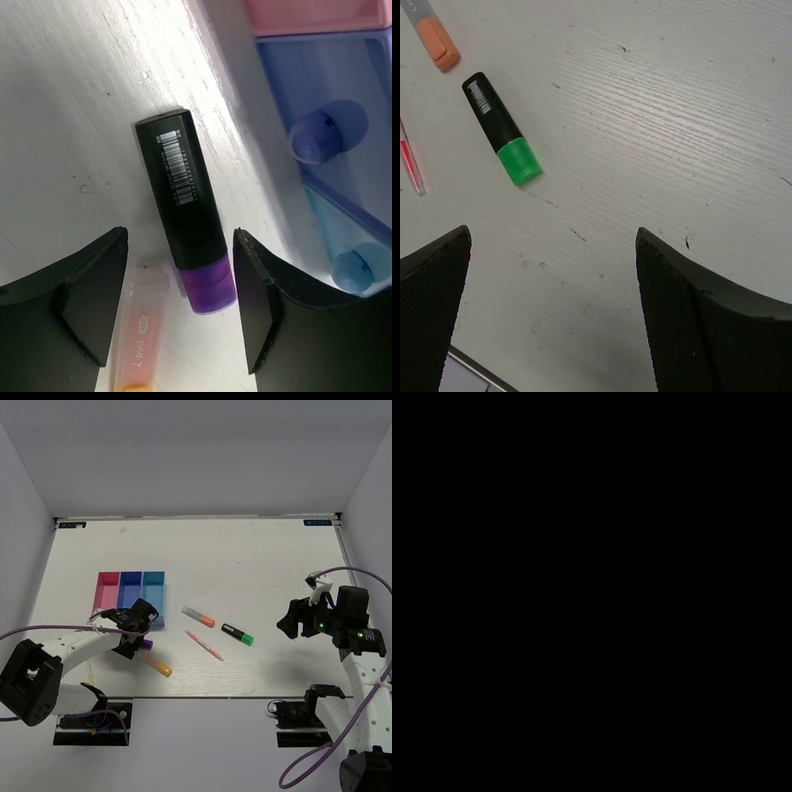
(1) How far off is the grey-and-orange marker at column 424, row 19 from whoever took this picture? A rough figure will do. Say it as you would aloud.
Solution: Thirty-one centimetres
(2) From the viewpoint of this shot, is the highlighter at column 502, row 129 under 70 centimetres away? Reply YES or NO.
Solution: YES
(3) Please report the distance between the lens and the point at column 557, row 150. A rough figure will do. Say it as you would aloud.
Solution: Thirty centimetres
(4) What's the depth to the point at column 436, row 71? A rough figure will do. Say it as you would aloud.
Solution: Thirty-two centimetres
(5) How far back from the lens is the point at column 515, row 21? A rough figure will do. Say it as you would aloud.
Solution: Thirty-one centimetres
